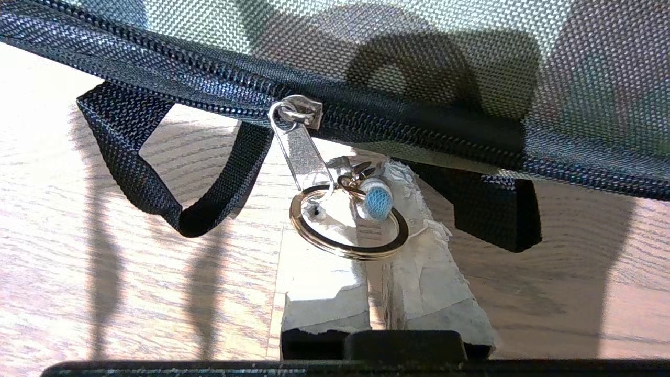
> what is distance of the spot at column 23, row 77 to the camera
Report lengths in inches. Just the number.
9.9
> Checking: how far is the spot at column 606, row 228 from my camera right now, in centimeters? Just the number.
25.2
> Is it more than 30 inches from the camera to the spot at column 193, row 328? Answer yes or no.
no
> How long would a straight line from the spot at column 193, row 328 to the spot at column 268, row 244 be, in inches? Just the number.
4.3
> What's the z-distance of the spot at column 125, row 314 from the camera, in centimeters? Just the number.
29.8
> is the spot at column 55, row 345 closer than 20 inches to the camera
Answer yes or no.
yes
